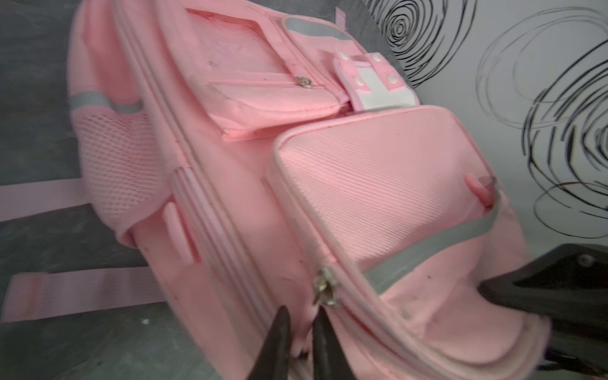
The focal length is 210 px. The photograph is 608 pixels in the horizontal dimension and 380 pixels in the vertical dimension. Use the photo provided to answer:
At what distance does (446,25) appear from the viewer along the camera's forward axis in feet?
1.639

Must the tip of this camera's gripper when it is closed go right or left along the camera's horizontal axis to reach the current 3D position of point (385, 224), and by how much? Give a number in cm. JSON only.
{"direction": "right", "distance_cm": 4.9}

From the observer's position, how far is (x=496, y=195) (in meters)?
0.178

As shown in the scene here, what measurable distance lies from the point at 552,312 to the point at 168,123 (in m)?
0.216

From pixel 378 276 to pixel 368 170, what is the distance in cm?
6.2

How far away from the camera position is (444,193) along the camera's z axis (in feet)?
0.533

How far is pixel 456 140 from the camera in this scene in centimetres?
20.8

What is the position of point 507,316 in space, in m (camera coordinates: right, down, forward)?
(0.113, 0.063, 0.116)

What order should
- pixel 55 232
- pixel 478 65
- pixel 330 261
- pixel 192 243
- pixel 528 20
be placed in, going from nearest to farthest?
pixel 330 261, pixel 192 243, pixel 55 232, pixel 528 20, pixel 478 65

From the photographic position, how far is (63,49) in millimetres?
188

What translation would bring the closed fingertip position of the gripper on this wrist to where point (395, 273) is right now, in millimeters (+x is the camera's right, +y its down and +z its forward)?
(45, -15, 7)

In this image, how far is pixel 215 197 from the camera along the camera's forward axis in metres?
0.106

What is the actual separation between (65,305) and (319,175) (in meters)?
0.187

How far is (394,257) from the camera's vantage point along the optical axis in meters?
0.107

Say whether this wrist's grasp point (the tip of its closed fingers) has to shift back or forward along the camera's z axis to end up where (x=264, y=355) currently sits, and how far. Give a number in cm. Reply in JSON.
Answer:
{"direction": "back", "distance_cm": 2.9}

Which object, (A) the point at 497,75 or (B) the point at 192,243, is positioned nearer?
(B) the point at 192,243

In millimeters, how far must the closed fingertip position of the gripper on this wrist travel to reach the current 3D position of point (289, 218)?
41

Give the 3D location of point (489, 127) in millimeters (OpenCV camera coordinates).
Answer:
(447, -147, 503)

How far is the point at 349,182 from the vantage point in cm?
12.4

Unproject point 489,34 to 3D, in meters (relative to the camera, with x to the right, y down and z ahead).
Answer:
(0.402, -0.319, 0.453)

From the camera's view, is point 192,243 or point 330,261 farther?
point 192,243

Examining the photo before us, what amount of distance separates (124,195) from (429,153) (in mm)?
221

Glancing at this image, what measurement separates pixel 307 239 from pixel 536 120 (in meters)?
0.626

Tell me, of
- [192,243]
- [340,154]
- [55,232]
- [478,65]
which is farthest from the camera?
[478,65]

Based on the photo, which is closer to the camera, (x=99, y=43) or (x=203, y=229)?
(x=203, y=229)

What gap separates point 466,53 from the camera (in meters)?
0.490

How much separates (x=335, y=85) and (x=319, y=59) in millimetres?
44
